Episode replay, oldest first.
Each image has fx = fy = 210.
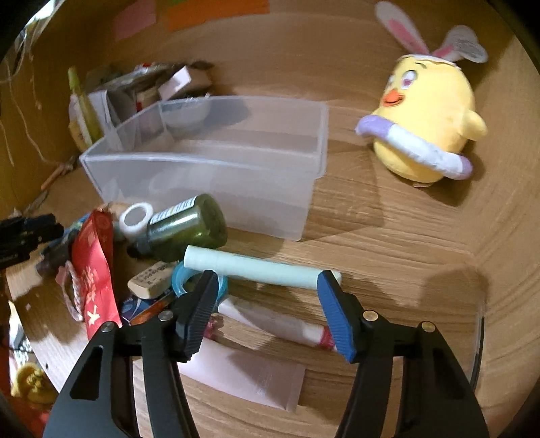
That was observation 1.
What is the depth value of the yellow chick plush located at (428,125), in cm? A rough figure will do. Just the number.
15

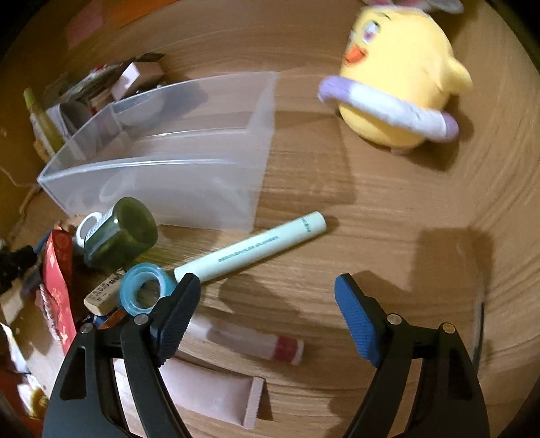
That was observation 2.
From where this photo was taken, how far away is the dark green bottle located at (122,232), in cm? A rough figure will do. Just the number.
11

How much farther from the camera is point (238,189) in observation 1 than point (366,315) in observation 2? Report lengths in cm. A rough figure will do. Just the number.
7

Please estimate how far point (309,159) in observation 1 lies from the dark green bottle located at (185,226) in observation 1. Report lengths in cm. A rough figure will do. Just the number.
19

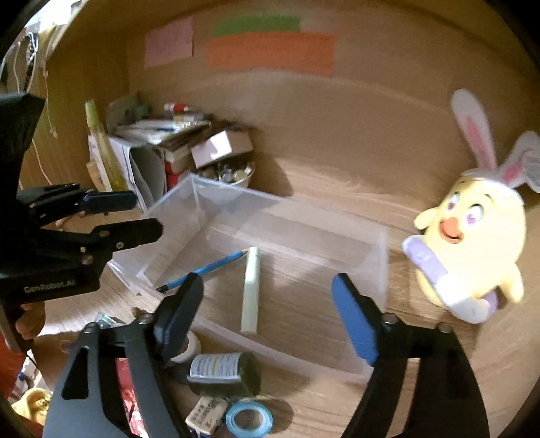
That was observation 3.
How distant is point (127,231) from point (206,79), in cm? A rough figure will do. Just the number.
31

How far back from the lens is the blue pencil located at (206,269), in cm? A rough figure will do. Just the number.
24

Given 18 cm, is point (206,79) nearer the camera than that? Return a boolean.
False

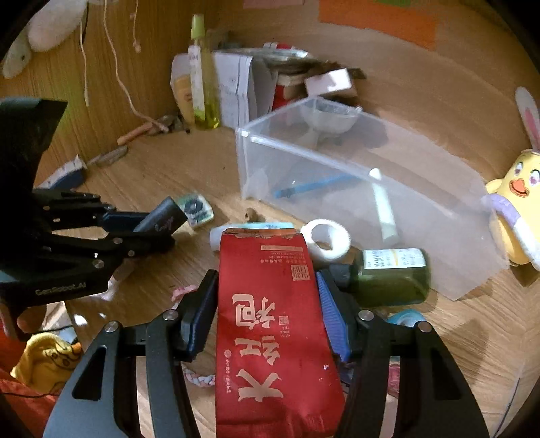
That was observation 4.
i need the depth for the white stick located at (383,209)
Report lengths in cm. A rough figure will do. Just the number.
13

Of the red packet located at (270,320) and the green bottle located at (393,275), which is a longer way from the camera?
green bottle

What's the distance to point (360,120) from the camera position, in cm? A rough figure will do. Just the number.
23

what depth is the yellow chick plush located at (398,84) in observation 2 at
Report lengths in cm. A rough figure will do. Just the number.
12

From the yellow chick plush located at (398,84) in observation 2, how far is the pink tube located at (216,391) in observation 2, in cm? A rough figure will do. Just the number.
26

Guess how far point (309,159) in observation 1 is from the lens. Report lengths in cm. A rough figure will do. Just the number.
26

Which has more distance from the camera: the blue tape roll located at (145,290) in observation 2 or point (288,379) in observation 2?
blue tape roll located at (145,290) in observation 2

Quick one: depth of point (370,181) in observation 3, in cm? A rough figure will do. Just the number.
29

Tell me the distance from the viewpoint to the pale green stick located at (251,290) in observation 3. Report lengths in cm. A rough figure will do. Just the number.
21

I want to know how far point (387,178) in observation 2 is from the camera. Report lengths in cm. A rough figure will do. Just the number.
18

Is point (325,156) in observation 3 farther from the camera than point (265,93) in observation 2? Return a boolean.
True

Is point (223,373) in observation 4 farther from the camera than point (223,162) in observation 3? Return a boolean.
False

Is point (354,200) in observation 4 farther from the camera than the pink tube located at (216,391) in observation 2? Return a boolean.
True

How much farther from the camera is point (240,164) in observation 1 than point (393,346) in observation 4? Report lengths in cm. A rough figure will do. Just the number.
7

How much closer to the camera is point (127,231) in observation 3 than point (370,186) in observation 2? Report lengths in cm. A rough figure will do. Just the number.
6

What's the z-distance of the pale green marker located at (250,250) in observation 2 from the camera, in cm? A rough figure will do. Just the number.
13

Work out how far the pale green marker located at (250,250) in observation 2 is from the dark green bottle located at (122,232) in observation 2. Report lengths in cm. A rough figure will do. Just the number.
9

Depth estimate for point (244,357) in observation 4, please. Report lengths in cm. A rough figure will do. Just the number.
8

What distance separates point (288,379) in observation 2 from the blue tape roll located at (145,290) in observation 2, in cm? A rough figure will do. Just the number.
12

